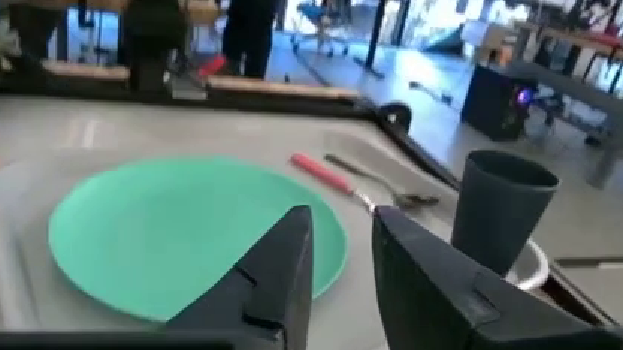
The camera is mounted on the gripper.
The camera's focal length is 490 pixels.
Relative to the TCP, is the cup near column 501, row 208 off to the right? Yes
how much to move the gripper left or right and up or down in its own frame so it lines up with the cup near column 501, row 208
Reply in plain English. Aligning the claw with the cup near column 501, row 208 in gripper coordinates takes 14.8 cm to the right and 13.0 cm down.
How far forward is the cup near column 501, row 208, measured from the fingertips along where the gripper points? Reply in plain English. Along the gripper's pointing direction, the cup near column 501, row 208 lies ahead of the fingertips by 25.9 cm.
